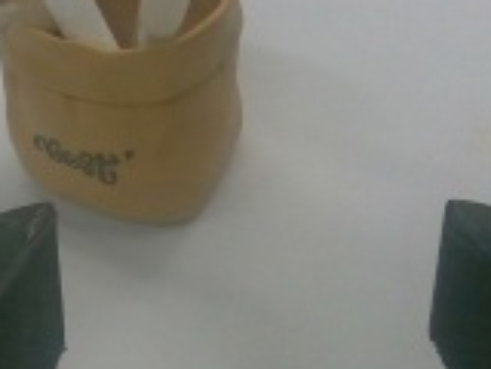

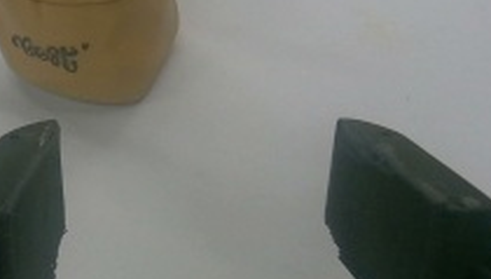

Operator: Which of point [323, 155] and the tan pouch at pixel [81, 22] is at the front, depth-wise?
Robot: tan pouch at pixel [81, 22]
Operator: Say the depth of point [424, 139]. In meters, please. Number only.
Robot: 0.227
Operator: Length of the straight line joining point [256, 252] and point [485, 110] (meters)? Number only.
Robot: 0.122
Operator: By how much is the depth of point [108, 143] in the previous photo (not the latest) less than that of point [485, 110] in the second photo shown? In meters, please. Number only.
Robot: 0.031
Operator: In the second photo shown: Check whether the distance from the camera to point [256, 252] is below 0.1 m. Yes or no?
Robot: No
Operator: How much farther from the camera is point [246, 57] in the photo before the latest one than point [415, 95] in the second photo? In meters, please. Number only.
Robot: 0.065
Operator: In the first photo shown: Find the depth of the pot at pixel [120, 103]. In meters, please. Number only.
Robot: 0.196
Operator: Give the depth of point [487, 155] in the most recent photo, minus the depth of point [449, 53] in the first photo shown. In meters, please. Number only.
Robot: -0.086
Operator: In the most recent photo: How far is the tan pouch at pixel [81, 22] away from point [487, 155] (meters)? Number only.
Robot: 0.171
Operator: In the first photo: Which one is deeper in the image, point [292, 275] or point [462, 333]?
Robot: point [292, 275]
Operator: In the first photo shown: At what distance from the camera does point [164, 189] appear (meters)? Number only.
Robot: 0.224
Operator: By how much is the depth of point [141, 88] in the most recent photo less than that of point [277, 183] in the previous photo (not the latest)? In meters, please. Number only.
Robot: 0.034
